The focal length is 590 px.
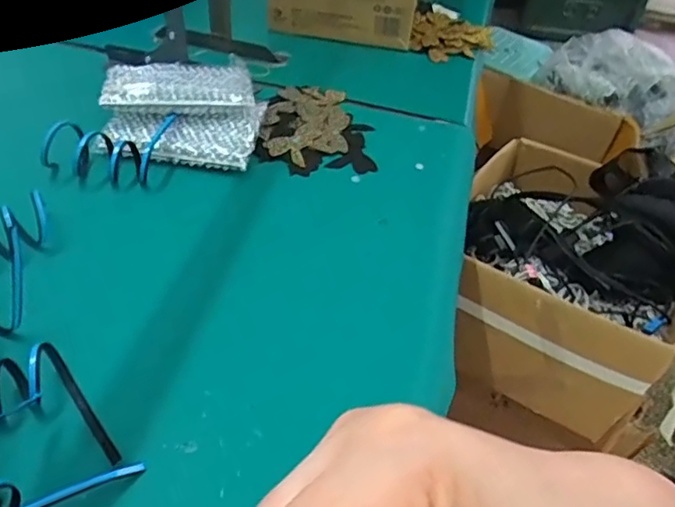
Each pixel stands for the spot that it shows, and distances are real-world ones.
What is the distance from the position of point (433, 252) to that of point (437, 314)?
0.331 ft

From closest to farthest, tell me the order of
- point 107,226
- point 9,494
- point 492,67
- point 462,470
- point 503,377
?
point 462,470 < point 9,494 < point 107,226 < point 503,377 < point 492,67

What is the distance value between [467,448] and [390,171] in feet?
2.435

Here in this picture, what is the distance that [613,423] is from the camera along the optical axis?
33.24 inches

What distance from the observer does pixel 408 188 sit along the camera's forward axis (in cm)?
83.9

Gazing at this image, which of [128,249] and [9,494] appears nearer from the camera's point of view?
[9,494]

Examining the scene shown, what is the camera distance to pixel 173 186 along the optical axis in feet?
2.616

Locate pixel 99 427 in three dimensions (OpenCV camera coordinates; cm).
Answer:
(-22.5, 16.5, 55.9)

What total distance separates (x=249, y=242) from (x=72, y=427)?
0.287m

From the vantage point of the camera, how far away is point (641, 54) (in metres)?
1.623

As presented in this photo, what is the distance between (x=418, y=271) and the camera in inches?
28.95

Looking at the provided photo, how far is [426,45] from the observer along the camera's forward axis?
3.672 ft

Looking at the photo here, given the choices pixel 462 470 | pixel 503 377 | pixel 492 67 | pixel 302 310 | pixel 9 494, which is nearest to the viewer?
pixel 462 470

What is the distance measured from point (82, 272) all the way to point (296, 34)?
0.647 m

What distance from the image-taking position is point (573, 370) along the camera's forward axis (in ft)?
2.753

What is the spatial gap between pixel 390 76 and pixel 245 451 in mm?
765

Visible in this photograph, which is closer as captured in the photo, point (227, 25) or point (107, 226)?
point (107, 226)

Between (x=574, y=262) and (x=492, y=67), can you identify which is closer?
(x=574, y=262)

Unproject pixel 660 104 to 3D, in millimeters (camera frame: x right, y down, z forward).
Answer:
(880, -407, 1613)

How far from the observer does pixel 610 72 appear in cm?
165.2

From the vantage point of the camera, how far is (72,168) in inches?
30.76

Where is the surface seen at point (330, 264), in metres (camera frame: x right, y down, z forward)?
(-0.009, 0.014, 0.720)

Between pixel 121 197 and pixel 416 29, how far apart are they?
2.257ft
